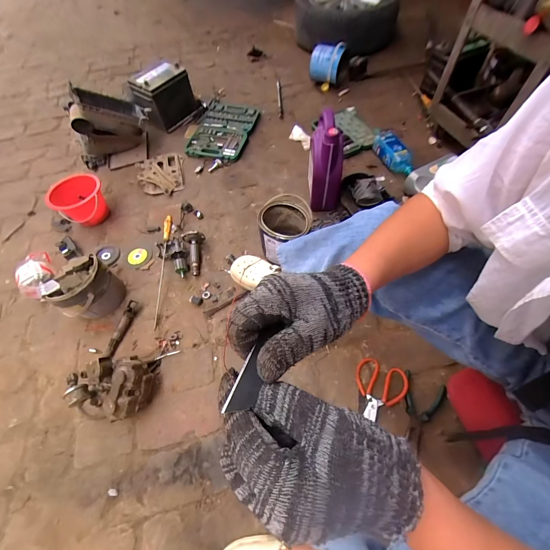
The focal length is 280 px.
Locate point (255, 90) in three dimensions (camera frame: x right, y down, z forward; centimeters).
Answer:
(-9.8, -90.7, 138.2)

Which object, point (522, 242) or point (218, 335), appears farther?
point (218, 335)

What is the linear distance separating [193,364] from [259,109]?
1.140 meters

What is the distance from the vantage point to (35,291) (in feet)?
2.860

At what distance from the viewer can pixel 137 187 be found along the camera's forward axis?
108.5 centimetres

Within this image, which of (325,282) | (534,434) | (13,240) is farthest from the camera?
(13,240)

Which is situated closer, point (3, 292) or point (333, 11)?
point (3, 292)

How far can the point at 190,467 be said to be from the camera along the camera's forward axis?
25.78 inches

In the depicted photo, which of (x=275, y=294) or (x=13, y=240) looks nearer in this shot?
(x=275, y=294)

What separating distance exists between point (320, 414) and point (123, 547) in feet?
2.398

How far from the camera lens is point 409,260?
0.323m

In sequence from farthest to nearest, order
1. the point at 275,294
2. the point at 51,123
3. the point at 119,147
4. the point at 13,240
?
the point at 51,123
the point at 119,147
the point at 13,240
the point at 275,294

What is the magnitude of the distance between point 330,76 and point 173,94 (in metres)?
0.735

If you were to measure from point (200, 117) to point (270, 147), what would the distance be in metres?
0.356

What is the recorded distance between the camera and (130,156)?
3.820 feet

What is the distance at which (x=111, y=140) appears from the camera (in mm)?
1104

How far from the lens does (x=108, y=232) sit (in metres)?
1.002

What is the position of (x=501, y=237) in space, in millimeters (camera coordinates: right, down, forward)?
(219, -36, 271)

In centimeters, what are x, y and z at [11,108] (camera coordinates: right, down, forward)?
(-132.1, -83.7, 141.4)

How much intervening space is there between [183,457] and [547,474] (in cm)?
66.0

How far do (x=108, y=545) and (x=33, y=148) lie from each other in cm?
150.6

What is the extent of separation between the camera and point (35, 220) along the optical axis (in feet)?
3.412

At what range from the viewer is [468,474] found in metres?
0.610
